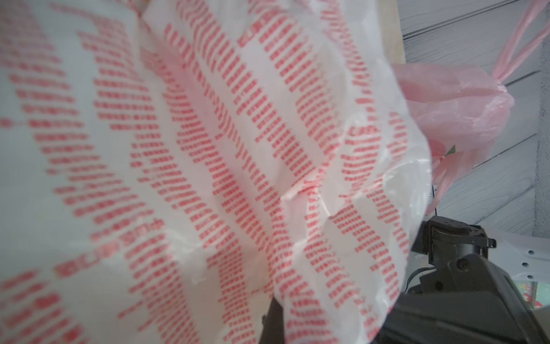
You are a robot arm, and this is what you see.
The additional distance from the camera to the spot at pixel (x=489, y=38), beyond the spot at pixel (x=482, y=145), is fourteen centimetres.
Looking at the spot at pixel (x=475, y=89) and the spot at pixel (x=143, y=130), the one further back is the spot at pixel (x=475, y=89).
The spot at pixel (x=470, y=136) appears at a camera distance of twenty-seven centimetres.
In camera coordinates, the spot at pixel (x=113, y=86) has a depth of six centimetres.
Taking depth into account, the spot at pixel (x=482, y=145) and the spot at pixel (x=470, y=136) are three centimetres apart.
